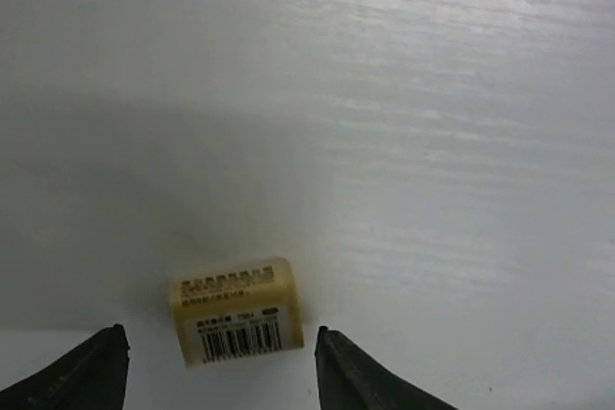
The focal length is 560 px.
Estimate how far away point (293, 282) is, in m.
0.143
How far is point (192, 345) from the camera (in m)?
0.146
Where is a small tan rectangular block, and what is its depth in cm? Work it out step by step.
Position in the image: (235, 312)
Edge pixels: (175, 325), (297, 300)
Apparent size = sqrt((297 - 175)^2 + (325 - 300)^2) = 125 px
Real size: about 3.2 cm
Depth = focal length * real size / apparent size = 560 * 3.2 / 125 = 14.3 cm
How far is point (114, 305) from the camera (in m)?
0.151
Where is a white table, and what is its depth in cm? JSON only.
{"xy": [424, 101], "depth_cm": 13.1}
